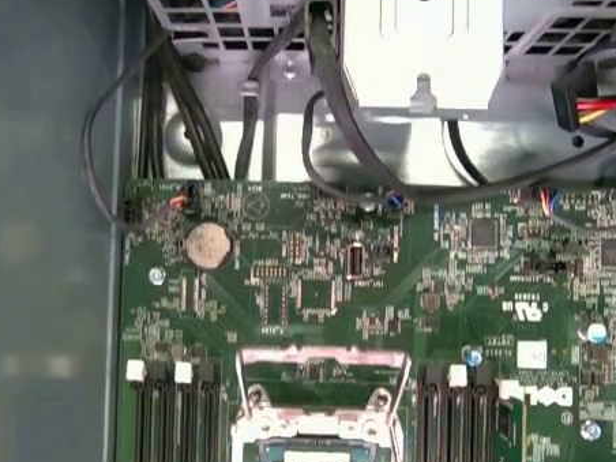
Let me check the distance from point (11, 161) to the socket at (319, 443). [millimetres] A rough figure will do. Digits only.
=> 164
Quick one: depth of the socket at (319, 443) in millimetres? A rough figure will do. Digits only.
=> 231
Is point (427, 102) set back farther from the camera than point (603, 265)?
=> No
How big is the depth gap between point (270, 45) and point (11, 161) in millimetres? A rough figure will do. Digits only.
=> 89
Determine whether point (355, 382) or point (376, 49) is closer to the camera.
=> point (376, 49)
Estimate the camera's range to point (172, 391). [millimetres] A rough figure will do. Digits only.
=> 232
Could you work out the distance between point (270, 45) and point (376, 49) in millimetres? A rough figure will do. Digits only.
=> 91
